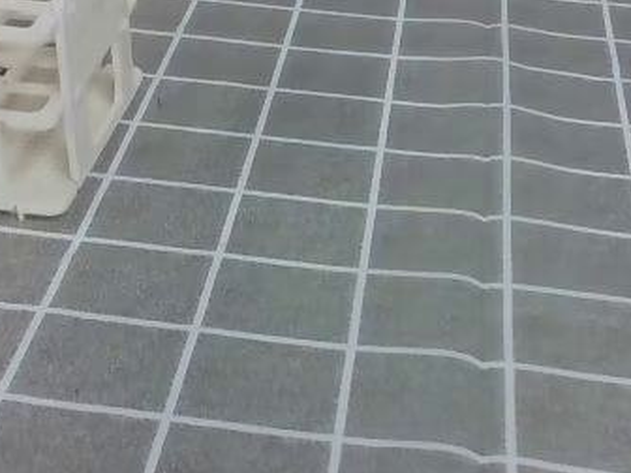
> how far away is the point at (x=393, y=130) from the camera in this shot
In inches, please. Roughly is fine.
18 inches
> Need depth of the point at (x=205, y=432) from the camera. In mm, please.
305 millimeters
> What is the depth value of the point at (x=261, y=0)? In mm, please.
536 millimeters
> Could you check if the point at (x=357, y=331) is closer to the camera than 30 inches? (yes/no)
yes
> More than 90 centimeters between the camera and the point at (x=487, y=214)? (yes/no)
no
